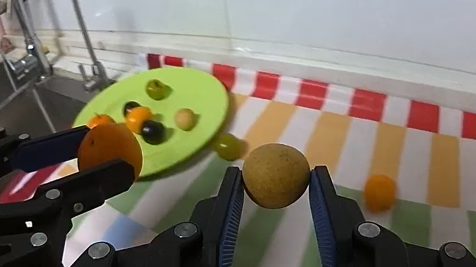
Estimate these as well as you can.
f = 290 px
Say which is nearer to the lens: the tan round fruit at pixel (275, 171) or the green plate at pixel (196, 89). The tan round fruit.
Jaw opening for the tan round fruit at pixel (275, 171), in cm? 2.6 centimeters.
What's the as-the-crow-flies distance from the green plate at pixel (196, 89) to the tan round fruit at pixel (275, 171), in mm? 316 millimeters.
